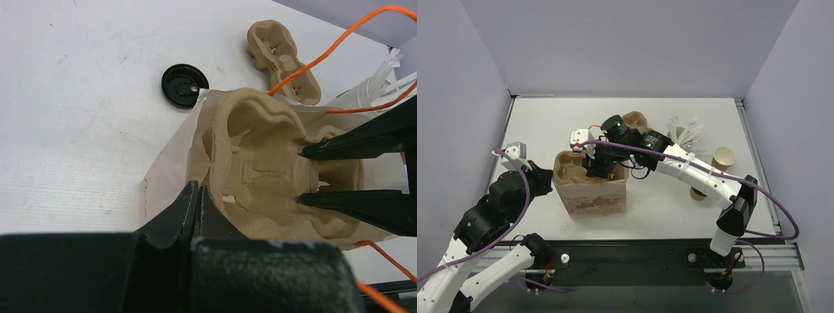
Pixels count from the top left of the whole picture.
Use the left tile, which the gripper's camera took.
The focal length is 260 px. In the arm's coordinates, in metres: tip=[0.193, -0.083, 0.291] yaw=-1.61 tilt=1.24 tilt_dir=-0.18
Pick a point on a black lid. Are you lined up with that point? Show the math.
Black lid: at (184, 85)
Spot straight below the gripper: (135, 223)
Offset right in the image ≈ 0.063 m
Offset up in the image ≈ 0.260 m
Image right, in the arm's axes = (cos(yaw), sin(yaw)) = (cos(-1.61), sin(-1.61)) = (-0.039, -0.999)
Image up, in the arm's axes = (-sin(yaw), cos(yaw)) = (0.999, -0.039)
Move = offset right × image right + offset up × image up = 0.063 × (-0.039, -0.999) + 0.260 × (0.999, -0.039) = (0.257, -0.073) m
Goal = tip + move = (0.193, -0.083) + (0.257, -0.073) = (0.450, -0.156) m
Length of the move = √(0.257² + (-0.073)²) = 0.267 m
Lined up (within 0.02 m)? 0.267 ≥ 0.02, so no
